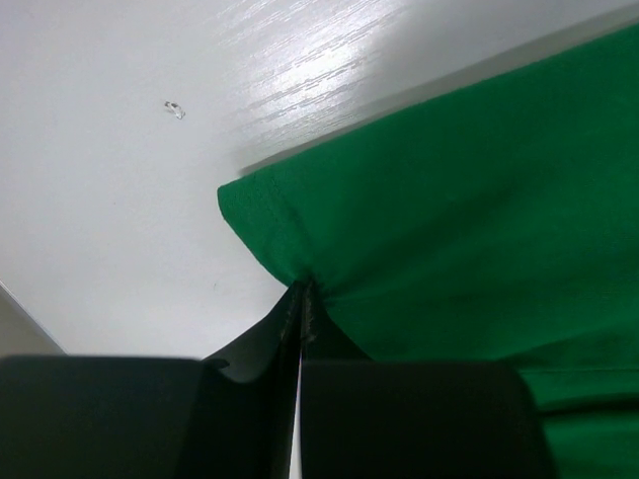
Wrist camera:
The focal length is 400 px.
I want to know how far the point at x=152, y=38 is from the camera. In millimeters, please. Roughly 120 millimeters from the viewpoint.
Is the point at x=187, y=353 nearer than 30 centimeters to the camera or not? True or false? True.
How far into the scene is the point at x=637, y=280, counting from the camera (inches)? Roughly 4.1 inches from the viewpoint.
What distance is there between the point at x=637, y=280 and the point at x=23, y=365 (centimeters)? Around 13.1 centimeters.
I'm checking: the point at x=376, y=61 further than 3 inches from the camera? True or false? True.
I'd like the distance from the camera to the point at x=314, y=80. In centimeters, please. Estimated at 11.4 centimeters.
